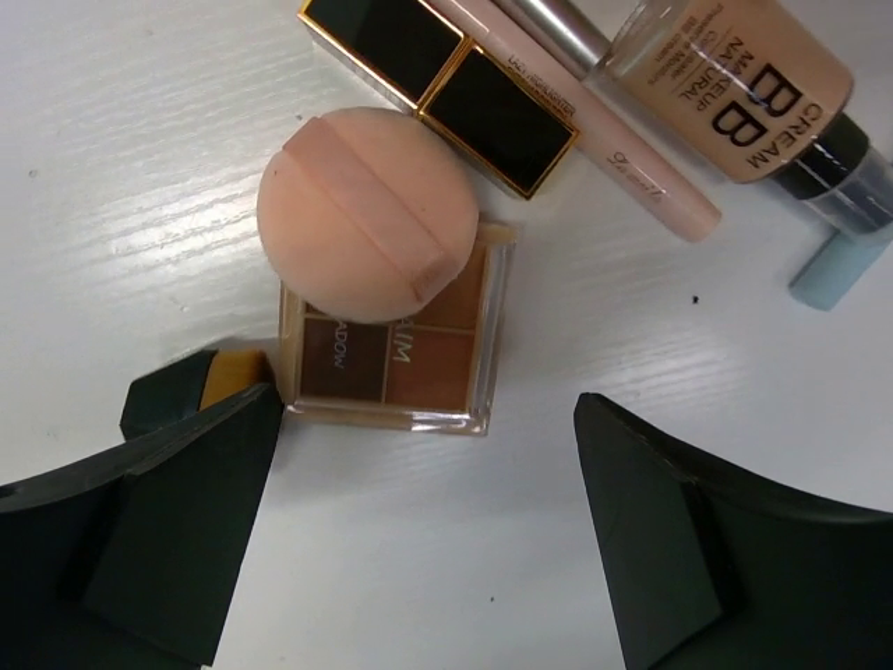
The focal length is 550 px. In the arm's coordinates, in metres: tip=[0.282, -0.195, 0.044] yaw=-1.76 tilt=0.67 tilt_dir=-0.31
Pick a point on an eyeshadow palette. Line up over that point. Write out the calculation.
Eyeshadow palette: at (416, 373)
Going straight down, the gripper lands at: (420, 377)
Error right in the picture ~ -0.001 m
Error up in the picture ~ 0.001 m
Picture right, in the arm's axes = (cos(yaw), sin(yaw)) = (cos(-1.76), sin(-1.76)) = (-0.188, -0.982)
Picture up, in the arm's axes = (-sin(yaw), cos(yaw)) = (0.982, -0.188)
Move = error right * picture right + error up * picture up = -0.001 * (-0.188, -0.982) + 0.001 * (0.982, -0.188) = (0.001, 0.001) m
Goal = tip + move = (0.282, -0.195) + (0.001, 0.001) = (0.283, -0.194) m
Length of the move = sqrt(0.001**2 + 0.001**2) = 0.001 m
Lined up already (within 0.02 m)? 0.001 < 0.02, so yes
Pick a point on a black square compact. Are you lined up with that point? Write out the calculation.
Black square compact: at (429, 69)
Going straight down, the gripper lands at: (420, 377)
Error right in the picture ~ 0.002 m
Error up in the picture ~ 0.085 m
Picture right, in the arm's axes = (cos(yaw), sin(yaw)) = (cos(-1.76), sin(-1.76)) = (-0.188, -0.982)
Picture up, in the arm's axes = (-sin(yaw), cos(yaw)) = (0.982, -0.188)
Move = error right * picture right + error up * picture up = 0.002 * (-0.188, -0.982) + 0.085 * (0.982, -0.188) = (0.083, -0.018) m
Goal = tip + move = (0.282, -0.195) + (0.083, -0.018) = (0.365, -0.213) m
Length of the move = sqrt(0.083**2 + (-0.018)**2) = 0.085 m
Lined up (within 0.02 m)? 0.085 >= 0.02, so no
